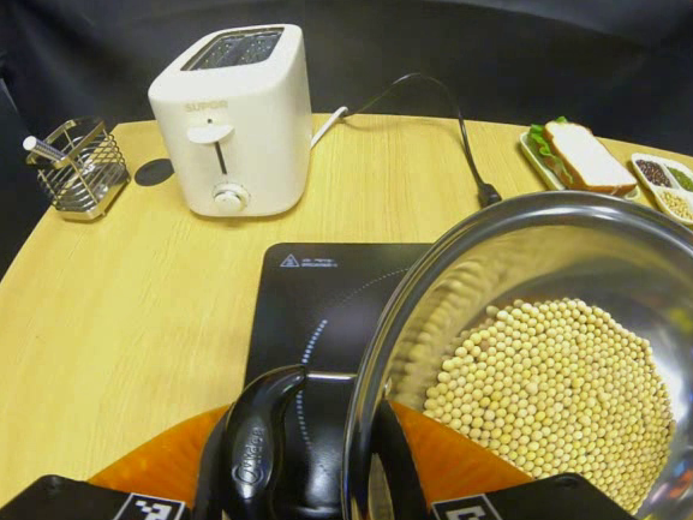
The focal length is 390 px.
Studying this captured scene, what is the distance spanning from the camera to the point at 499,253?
0.633ft

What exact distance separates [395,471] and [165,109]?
287mm

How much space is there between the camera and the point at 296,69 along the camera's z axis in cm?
29.9

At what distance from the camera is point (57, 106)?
1.532ft

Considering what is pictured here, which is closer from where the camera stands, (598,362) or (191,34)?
(598,362)

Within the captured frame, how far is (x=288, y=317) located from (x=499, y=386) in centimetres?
13.4

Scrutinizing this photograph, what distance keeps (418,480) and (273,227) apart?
0.984ft

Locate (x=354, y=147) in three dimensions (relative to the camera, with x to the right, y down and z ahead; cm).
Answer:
(1.1, -15.4, 44.5)

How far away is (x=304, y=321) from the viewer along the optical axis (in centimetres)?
23.5

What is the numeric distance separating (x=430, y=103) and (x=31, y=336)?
0.61m

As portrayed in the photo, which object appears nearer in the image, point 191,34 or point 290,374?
point 290,374

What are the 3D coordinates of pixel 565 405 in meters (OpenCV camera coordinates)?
(0.125, 0.094, 0.178)

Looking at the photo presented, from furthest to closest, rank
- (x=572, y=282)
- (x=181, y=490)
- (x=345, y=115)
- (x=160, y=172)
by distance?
(x=345, y=115) > (x=160, y=172) > (x=572, y=282) > (x=181, y=490)

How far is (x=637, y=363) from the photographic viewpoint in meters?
0.19

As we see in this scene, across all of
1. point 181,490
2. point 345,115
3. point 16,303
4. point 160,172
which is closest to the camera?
point 181,490

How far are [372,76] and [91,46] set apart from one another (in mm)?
438

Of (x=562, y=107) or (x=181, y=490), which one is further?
(x=562, y=107)

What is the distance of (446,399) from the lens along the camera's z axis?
18.5 centimetres

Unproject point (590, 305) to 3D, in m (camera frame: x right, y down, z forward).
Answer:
(0.165, 0.036, 0.221)

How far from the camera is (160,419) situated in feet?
0.74

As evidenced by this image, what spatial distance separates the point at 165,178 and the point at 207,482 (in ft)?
1.30

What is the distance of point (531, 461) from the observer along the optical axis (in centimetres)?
15.7

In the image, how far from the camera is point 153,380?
0.25 metres
